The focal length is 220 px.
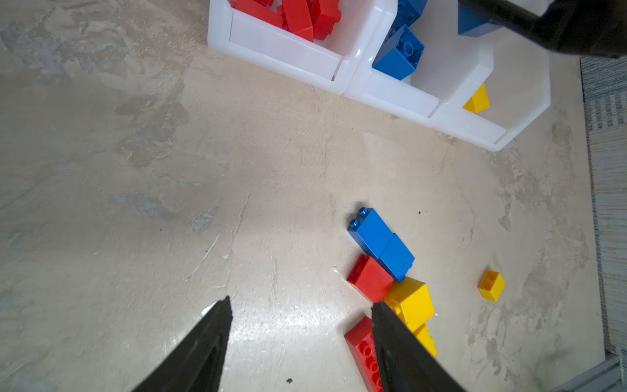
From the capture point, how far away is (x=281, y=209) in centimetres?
20.5

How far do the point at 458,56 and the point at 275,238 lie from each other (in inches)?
9.92

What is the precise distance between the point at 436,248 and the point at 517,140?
0.251 m

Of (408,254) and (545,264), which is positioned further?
(545,264)

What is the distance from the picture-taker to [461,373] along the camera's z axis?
27.3 cm

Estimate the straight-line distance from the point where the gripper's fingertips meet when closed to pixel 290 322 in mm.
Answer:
122

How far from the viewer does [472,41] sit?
214mm

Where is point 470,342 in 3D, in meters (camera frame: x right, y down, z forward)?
(0.216, 0.183, 0.283)

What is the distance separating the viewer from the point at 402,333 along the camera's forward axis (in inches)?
2.87

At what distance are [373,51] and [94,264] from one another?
258 millimetres

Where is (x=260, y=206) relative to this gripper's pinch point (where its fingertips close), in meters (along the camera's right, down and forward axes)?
(-0.038, -0.037, 0.104)

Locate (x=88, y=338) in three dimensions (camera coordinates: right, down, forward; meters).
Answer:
(-0.145, 0.093, 0.147)

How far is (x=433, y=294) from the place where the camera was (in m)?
0.266

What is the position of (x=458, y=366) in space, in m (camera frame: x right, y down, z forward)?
(0.191, 0.204, 0.271)

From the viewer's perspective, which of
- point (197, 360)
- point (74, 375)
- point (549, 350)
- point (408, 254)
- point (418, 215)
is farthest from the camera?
point (549, 350)

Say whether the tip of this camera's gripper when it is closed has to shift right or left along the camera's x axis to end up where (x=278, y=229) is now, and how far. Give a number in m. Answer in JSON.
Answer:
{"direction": "left", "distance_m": 0.023}

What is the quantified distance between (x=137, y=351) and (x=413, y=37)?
349 mm

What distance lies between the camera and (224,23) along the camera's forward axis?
158 millimetres

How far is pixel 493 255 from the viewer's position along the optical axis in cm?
31.4

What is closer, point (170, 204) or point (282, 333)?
point (170, 204)

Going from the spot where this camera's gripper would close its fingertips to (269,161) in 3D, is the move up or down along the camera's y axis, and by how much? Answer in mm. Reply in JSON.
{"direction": "up", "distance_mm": 76}

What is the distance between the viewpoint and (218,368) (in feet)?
0.274

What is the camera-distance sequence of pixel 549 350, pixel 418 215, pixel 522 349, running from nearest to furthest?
1. pixel 418 215
2. pixel 522 349
3. pixel 549 350

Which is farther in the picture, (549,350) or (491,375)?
(549,350)

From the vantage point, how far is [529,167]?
36.9 cm

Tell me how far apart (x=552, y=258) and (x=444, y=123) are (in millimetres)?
346

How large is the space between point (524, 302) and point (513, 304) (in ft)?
0.094
